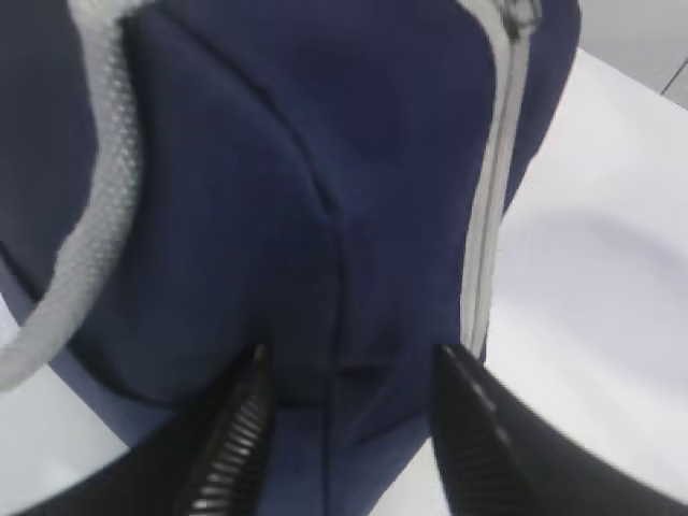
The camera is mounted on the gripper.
What depth would a depth sensor at the camera report for the surface at (18, 487)?
Answer: 24.0 centimetres
What depth would a depth sensor at the camera report for the surface at (671, 187)?
Answer: 46.3 centimetres
What depth would a depth sensor at the camera report for the surface at (45, 384)?
Answer: 26.8 centimetres
What depth would a depth sensor at the camera report for the surface at (109, 436)?
Answer: 25.9 centimetres
What depth would a depth sensor at the camera report for the surface at (572, 483)?
Answer: 6.7 centimetres
What depth would a depth sensor at the camera report for the surface at (576, 178)?
Answer: 44.7 centimetres
